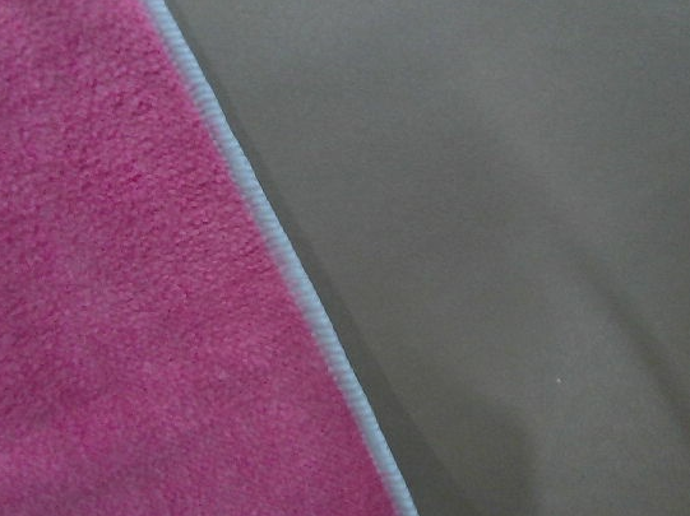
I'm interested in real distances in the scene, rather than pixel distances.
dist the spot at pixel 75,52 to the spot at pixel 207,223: 6.0 cm
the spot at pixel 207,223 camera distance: 16.1 cm
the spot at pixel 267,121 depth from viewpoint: 16.4 cm
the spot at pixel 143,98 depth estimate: 16.1 cm
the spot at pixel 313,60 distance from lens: 16.3 cm
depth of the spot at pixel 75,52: 16.1 cm
